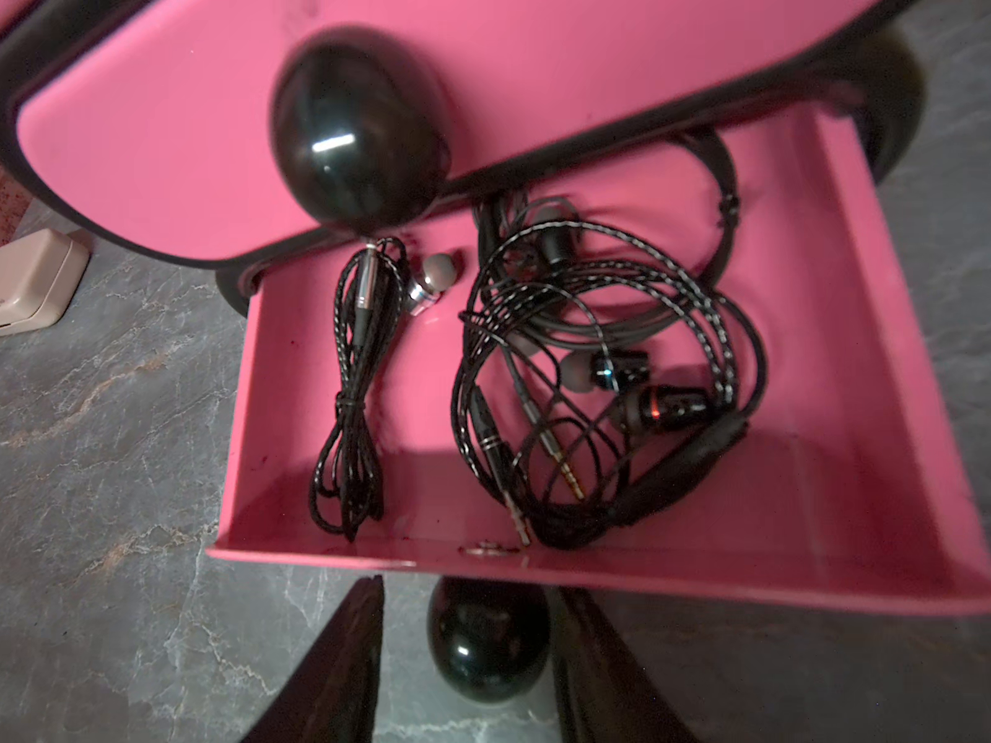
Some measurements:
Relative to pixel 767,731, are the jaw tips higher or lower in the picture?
Higher
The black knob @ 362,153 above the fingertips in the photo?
Yes
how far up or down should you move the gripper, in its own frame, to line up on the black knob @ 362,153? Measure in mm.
86 mm up
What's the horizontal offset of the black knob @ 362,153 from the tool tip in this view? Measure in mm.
15 mm left
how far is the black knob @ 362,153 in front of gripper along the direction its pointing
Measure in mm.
About 7 mm
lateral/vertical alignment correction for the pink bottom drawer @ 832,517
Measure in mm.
79 mm right; 21 mm up
